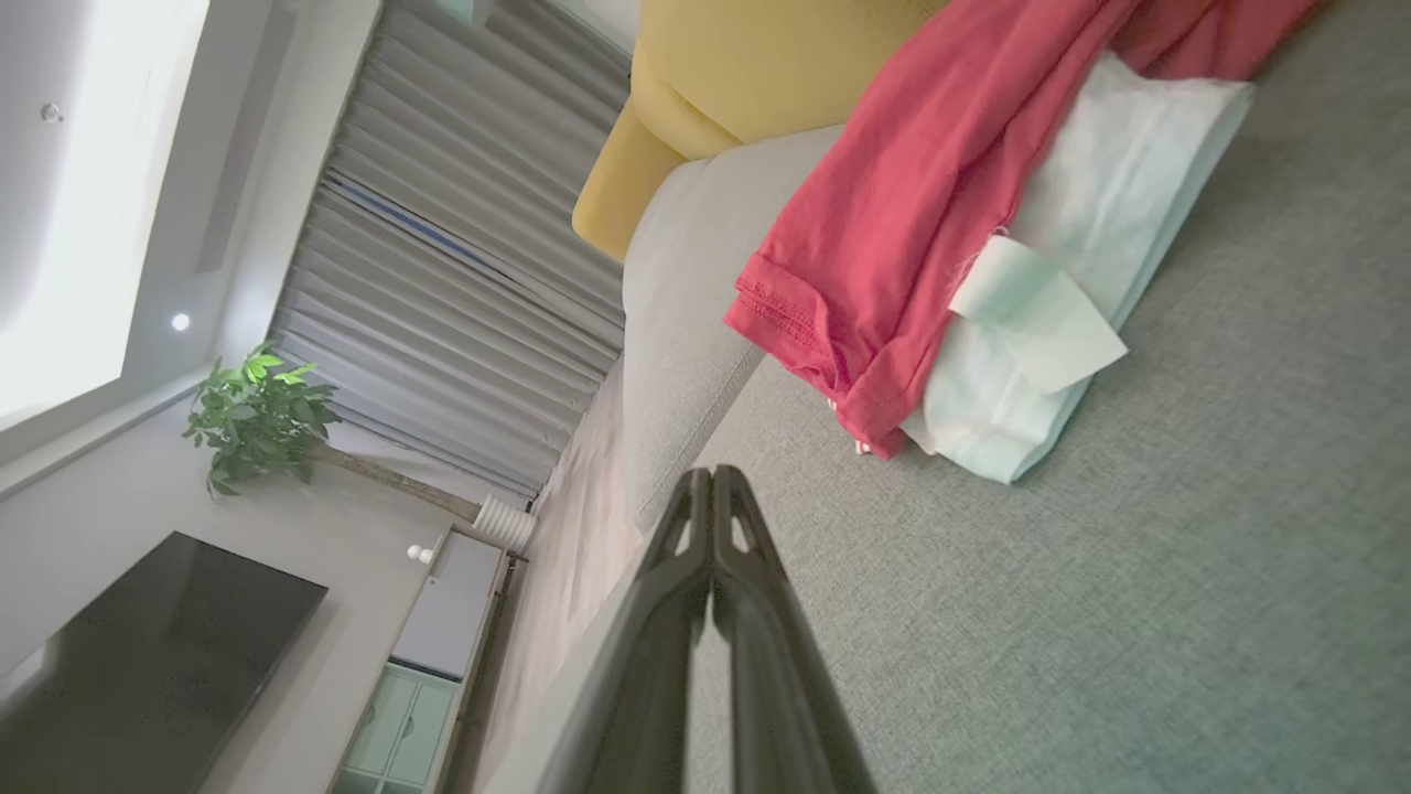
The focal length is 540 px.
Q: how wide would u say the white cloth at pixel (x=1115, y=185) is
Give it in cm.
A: Around 4 centimeters, I'd say.
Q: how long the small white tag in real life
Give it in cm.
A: I'd put the small white tag at 5 centimeters.
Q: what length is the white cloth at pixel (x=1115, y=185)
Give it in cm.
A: Around 12 centimeters, longest side.
